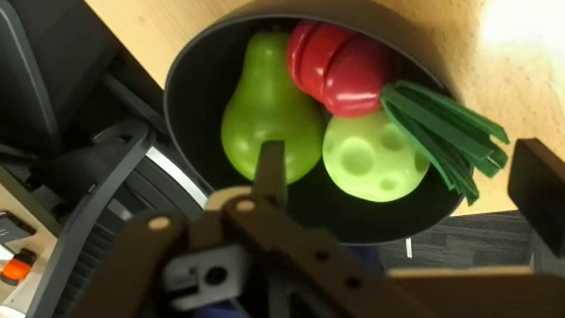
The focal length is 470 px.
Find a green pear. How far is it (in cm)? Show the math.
Pixel: (268, 108)
Endpoints: (230, 100), (322, 115)
Apparent size = √((322 - 230)² + (115 - 100)²) = 93 px
Physical size ≈ 5.4 cm
Depth = focal length × physical size / apparent size = 470 × 5.4 / 93 = 27.3 cm
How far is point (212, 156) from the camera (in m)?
0.282
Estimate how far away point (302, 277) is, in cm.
8.6
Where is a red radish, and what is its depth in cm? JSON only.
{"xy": [343, 70], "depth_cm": 22.3}
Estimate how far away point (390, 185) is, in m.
0.255
